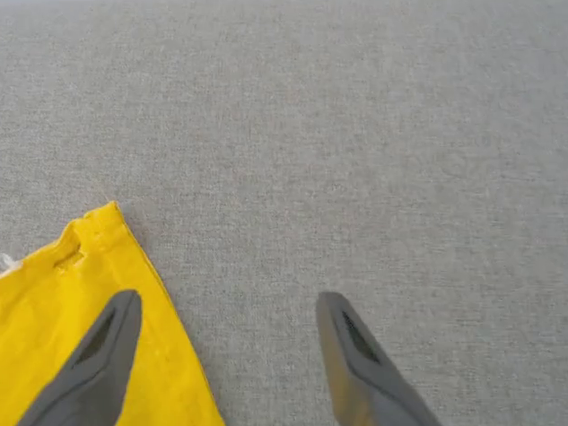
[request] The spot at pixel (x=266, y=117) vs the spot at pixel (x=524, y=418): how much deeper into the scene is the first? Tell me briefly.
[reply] Just about 70 millimetres.
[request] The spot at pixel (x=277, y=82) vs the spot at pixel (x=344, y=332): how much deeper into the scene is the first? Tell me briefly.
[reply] Just about 191 millimetres.
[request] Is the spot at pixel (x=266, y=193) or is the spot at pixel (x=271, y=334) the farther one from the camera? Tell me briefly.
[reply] The spot at pixel (x=266, y=193) is further.
